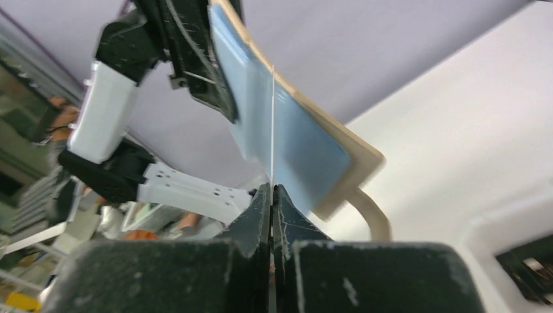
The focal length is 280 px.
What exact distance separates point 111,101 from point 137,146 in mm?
155

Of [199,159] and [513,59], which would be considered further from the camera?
[199,159]

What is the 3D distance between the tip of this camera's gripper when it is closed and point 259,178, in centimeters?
71.6

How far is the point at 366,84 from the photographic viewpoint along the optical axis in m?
0.75

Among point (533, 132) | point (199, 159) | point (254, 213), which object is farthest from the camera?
point (199, 159)

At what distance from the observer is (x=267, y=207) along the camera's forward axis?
0.356 feet

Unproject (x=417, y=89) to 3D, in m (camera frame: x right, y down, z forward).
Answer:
(0.349, -0.167, 0.689)

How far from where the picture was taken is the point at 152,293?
31 mm

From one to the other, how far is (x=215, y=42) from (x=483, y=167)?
48.0 cm

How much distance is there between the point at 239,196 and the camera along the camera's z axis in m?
0.54

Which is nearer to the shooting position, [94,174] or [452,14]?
[94,174]

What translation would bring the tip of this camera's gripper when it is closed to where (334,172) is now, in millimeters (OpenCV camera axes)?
(35, -8, 8)

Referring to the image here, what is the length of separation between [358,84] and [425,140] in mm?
255

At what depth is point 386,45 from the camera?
698 mm

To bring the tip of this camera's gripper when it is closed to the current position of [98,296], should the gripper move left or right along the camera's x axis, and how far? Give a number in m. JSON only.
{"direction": "left", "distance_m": 0.018}

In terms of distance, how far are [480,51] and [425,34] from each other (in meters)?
0.13

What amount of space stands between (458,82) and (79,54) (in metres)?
0.86

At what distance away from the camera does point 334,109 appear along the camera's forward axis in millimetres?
789

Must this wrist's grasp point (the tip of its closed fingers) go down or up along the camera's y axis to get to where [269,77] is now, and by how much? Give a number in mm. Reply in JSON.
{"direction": "up", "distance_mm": 61}

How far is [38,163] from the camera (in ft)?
13.30

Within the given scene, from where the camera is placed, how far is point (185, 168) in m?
0.86

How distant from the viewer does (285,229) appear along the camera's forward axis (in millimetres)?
86

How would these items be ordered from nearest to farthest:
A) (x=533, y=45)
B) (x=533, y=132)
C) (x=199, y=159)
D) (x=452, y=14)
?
(x=533, y=132) < (x=533, y=45) < (x=452, y=14) < (x=199, y=159)

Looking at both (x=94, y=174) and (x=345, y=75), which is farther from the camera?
(x=345, y=75)

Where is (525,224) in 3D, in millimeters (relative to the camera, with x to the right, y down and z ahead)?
(340, 91, 379)

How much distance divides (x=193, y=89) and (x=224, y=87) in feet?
0.20

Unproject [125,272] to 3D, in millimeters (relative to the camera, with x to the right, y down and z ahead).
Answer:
(-17, 13, 32)
